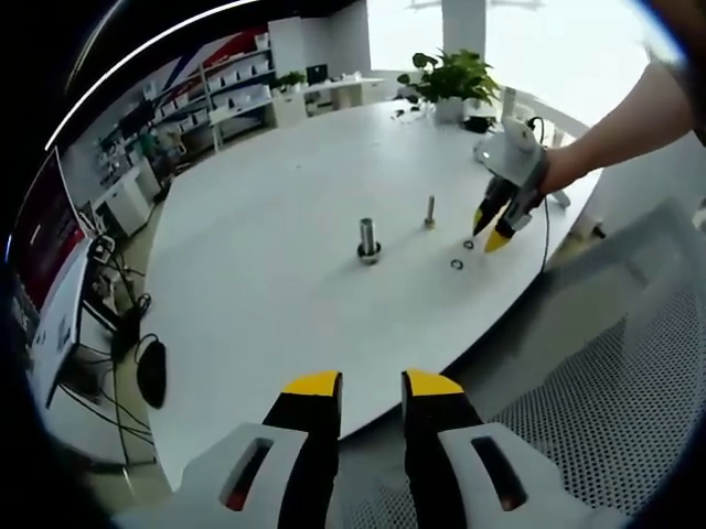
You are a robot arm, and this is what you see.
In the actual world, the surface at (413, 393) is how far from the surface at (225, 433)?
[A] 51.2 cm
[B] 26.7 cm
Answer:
B
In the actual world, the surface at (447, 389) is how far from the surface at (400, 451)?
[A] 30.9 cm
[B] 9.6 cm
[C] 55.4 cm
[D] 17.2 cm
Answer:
D
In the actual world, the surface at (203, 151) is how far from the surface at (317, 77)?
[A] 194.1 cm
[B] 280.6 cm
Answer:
B
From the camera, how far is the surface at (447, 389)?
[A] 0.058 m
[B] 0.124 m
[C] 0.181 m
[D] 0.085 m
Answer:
D
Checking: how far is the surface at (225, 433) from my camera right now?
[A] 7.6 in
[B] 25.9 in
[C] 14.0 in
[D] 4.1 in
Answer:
A
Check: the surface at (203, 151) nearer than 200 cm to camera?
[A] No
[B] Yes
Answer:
A
